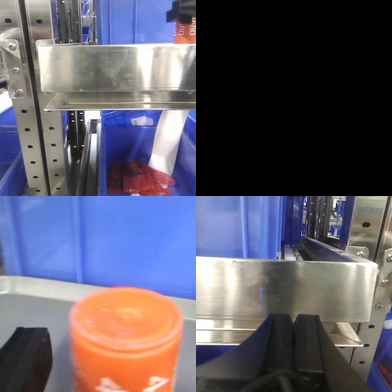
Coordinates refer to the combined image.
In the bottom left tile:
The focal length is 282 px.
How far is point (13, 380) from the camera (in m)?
0.09
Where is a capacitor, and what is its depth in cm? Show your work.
Position in the image: (125, 339)
Edge pixels: (72, 350), (178, 350)
Span in pixels = 178 - 72 = 106 px
Real span ≈ 4.1 cm
Depth = focal length * real span / span in pixels = 282 * 4.1 / 106 = 10.9 cm
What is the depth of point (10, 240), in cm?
28.1
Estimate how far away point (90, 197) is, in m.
0.25
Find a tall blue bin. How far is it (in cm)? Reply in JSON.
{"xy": [156, 214], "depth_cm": 24.2}
